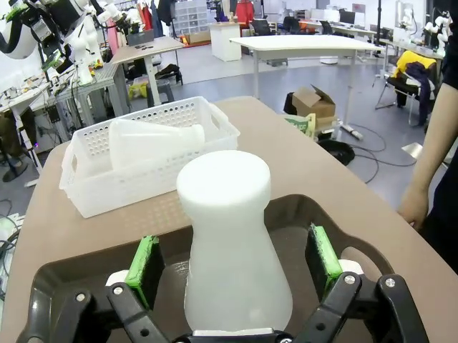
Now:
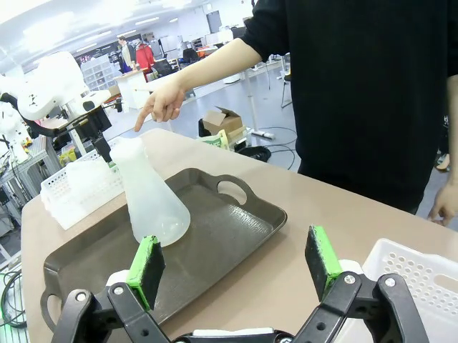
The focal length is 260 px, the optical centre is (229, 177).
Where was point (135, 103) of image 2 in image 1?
[223, 55]
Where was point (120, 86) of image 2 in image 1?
[212, 34]
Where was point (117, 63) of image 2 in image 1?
[214, 10]
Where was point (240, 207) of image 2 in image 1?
hidden
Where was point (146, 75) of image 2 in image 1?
[242, 30]
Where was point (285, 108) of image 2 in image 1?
[379, 111]
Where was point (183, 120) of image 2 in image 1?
[268, 86]
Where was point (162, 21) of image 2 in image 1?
out of view
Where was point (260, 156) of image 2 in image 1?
[343, 156]
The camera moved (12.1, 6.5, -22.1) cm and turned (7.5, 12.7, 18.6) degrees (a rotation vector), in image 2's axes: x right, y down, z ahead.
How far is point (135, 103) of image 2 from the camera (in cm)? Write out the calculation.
Match in image 1: (223, 55)
Lens distortion: too large to triangulate
Depth by eye ≈ 500.4 cm
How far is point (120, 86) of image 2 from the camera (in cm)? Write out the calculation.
Match in image 1: (212, 34)
Lens distortion: too large to triangulate
Depth by eye ≈ 494.1 cm
